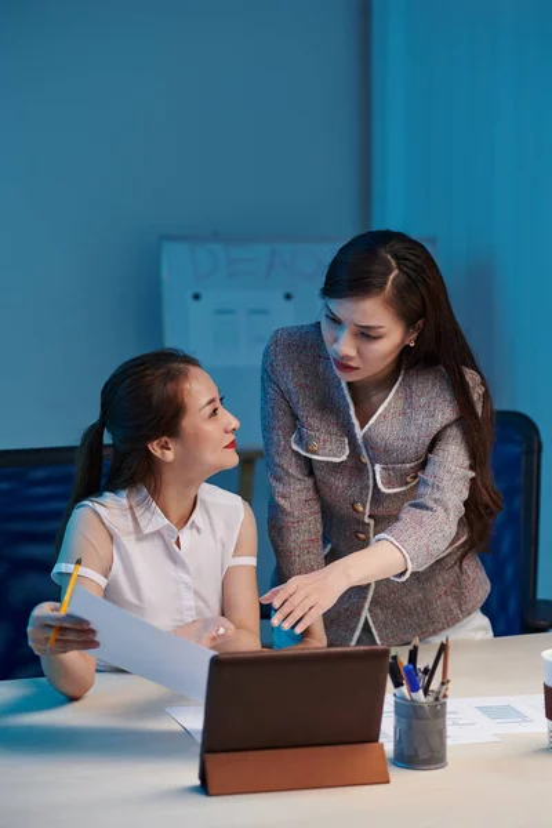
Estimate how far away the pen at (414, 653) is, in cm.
310.7
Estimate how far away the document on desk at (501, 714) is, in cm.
331.5
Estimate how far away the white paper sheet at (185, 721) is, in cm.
328.3
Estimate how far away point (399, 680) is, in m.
3.06
